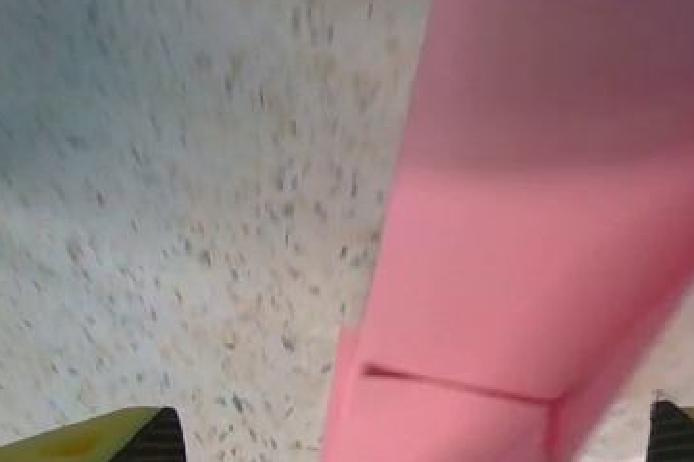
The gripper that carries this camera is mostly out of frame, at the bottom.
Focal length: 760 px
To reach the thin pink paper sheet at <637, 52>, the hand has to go right.
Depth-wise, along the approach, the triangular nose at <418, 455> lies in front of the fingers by 59 millimetres.
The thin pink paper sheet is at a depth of 136 millimetres.
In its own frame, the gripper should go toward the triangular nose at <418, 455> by 1 millimetre right and 66 millimetres down.
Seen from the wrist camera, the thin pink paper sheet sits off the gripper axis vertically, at 30 millimetres up.
